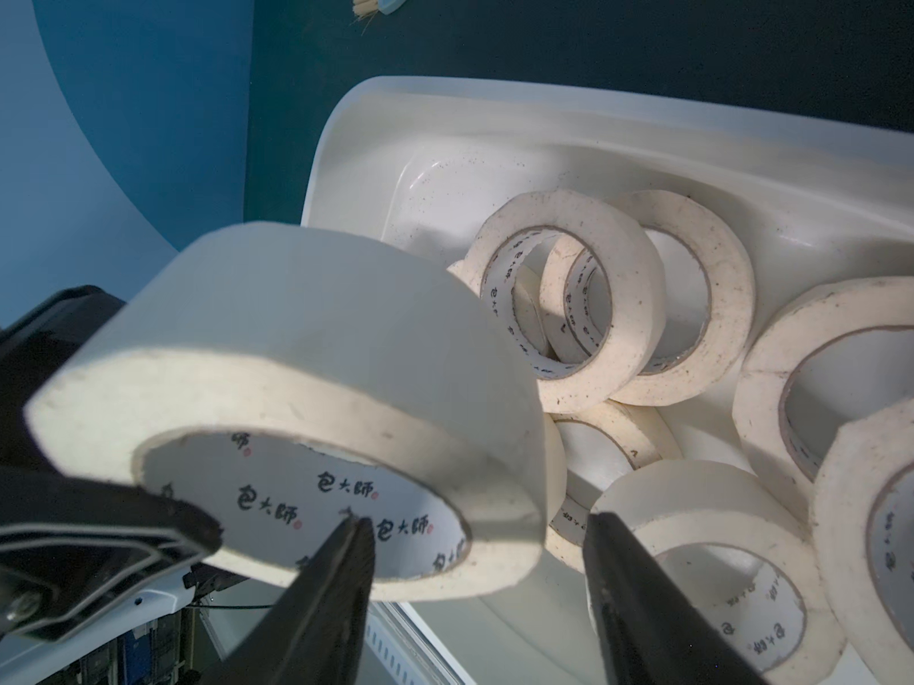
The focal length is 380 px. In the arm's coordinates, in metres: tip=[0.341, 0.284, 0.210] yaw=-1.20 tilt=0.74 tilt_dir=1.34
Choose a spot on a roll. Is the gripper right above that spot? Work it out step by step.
Roll: pixel (257, 395)
Going straight down, the gripper lands at: (637, 407)
Error right in the image ~ -0.017 m
Error up in the image ~ 0.041 m
Image right, in the arm's axes = (cos(yaw), sin(yaw)) = (cos(-1.20), sin(-1.20)) = (0.362, -0.932)
Image up, in the arm's axes = (-sin(yaw), cos(yaw)) = (0.932, 0.362)
Move = error right * image right + error up * image up = -0.017 * (0.362, -0.932) + 0.041 * (0.932, 0.362) = (0.032, 0.031) m
Goal = tip + move = (0.341, 0.284) + (0.032, 0.031) = (0.373, 0.315) m
Distance to move = sqrt(0.032**2 + 0.031**2) = 0.045 m
Lined up (within 0.02 m)? 0.045 >= 0.02, so no
